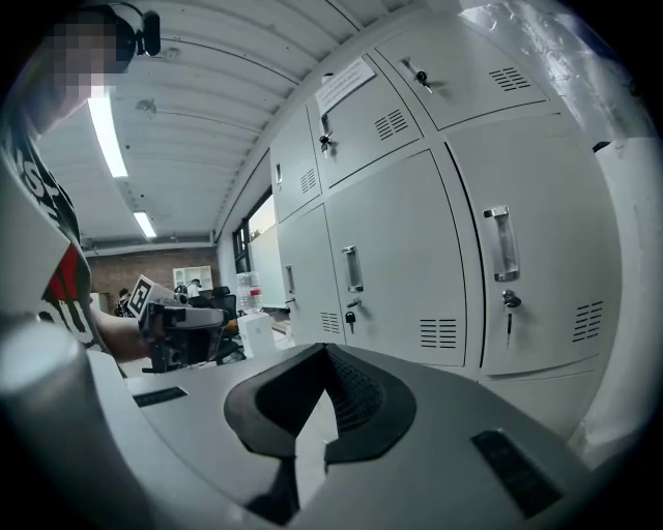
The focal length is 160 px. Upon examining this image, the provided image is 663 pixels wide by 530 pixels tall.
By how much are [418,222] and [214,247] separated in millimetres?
4905

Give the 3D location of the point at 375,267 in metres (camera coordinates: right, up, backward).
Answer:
(0.098, -0.002, -0.331)

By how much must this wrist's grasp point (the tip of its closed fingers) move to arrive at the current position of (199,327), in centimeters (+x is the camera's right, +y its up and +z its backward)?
(-16.6, -2.8, -5.9)

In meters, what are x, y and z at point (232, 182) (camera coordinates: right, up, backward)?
(-1.608, 1.394, -2.167)

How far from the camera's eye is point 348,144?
34.4 centimetres

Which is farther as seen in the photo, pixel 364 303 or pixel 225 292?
pixel 225 292

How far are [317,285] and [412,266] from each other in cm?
28.3

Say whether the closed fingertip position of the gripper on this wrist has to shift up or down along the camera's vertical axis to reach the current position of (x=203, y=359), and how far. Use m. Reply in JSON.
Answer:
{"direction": "down", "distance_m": 0.086}

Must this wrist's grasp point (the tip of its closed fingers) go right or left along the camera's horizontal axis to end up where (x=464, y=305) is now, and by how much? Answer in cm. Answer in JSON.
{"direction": "right", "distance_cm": 23.6}

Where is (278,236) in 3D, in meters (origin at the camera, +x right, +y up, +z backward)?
(-0.211, 0.124, -0.616)

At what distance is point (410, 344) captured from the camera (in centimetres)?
28.5

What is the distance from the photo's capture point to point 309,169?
0.456 meters

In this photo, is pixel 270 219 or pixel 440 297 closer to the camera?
pixel 440 297

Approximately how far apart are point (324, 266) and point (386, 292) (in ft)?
0.633

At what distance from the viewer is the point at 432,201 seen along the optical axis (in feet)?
0.780

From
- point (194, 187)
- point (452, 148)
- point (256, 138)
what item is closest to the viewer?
point (452, 148)

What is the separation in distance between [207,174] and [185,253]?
8.756ft

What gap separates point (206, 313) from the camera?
0.176m

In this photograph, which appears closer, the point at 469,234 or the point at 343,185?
the point at 469,234

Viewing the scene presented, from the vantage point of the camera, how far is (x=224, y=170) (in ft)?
6.034

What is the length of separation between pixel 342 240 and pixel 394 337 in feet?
0.848

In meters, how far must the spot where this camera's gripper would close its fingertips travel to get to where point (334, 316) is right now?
0.343

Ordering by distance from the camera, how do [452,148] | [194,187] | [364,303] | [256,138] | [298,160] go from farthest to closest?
[194,187]
[256,138]
[298,160]
[364,303]
[452,148]

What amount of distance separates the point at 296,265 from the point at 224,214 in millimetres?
3309

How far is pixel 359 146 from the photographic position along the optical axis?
322 mm

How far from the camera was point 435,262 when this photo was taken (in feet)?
0.808

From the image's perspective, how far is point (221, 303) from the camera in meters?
2.458
